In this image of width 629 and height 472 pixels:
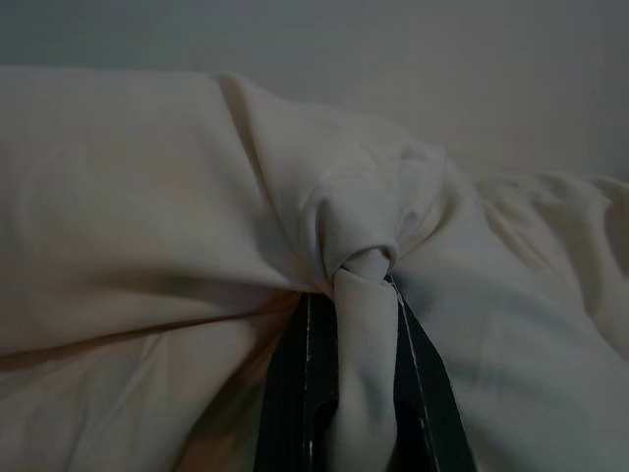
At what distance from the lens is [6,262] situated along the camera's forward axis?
0.09 meters

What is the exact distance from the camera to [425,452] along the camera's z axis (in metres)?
0.06

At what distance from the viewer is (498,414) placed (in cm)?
8.2

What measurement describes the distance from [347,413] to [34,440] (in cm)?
7.4

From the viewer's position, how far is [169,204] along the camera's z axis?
0.311 ft

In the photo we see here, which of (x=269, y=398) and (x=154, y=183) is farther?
(x=154, y=183)

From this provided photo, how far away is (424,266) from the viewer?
0.11 metres

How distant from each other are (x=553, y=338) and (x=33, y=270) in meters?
0.12

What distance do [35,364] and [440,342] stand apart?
3.89 inches

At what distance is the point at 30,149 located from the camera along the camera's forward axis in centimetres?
9.5

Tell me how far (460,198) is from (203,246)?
0.271ft

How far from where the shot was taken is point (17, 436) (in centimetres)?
9.1

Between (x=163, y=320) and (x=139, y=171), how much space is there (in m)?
0.04

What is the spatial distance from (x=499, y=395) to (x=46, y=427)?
0.10m

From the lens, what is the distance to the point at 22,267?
88 millimetres

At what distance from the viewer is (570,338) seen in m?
0.10

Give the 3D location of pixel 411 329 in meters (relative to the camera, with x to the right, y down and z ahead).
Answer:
(0.018, 0.018, 0.077)

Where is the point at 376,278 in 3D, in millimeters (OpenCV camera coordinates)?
(11, 9, 79)

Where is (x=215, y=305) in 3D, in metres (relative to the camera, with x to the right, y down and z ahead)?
(-0.025, 0.017, 0.097)

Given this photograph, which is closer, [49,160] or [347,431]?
[347,431]
